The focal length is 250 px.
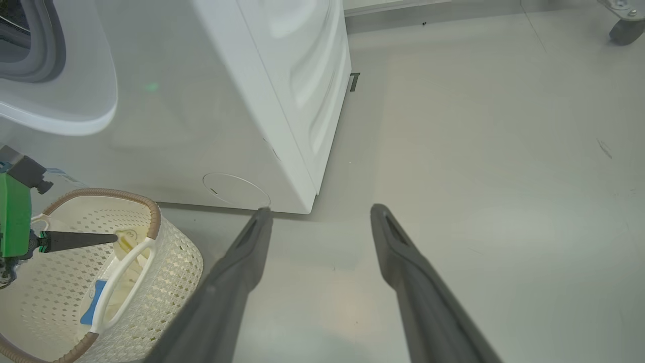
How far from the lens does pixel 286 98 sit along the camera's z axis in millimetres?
334

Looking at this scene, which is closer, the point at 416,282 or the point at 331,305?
the point at 416,282

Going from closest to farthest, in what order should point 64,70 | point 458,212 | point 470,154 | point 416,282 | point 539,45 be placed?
point 416,282
point 64,70
point 458,212
point 470,154
point 539,45

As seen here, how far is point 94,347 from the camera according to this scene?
0.27 m

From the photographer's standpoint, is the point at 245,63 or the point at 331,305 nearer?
the point at 245,63

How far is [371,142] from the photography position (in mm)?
550

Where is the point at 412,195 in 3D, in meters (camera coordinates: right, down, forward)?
(0.161, -0.010, 0.452)

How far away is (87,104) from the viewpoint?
1.089 feet

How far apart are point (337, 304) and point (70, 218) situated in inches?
20.53

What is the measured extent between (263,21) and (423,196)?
1.169 feet

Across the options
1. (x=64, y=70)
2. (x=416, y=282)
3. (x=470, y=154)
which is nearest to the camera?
(x=416, y=282)

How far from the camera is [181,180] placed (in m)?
0.42

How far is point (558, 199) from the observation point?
1.277 feet

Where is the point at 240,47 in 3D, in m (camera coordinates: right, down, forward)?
(-0.080, -0.147, 0.236)

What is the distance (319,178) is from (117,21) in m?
0.34

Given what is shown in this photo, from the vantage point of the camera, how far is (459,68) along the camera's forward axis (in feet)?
2.08

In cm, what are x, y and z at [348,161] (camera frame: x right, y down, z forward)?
(5.4, -8.5, 53.2)

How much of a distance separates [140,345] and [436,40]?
3.233 feet

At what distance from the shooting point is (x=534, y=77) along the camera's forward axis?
55.5 cm

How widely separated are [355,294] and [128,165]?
43.1 cm

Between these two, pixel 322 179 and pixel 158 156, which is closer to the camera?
pixel 158 156

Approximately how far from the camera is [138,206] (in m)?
0.39

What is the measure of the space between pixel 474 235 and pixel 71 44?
0.57 metres
